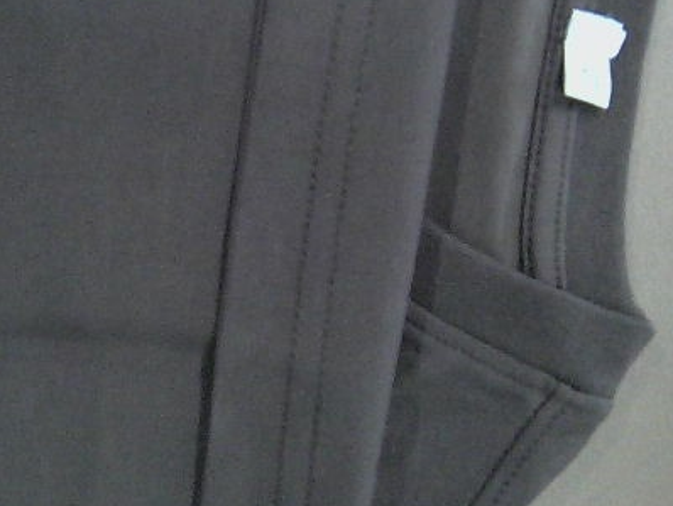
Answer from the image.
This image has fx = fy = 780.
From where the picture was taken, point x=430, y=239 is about 16.9 cm away.
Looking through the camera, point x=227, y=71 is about 15.6 cm away.
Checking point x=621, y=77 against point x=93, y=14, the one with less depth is point x=93, y=14.
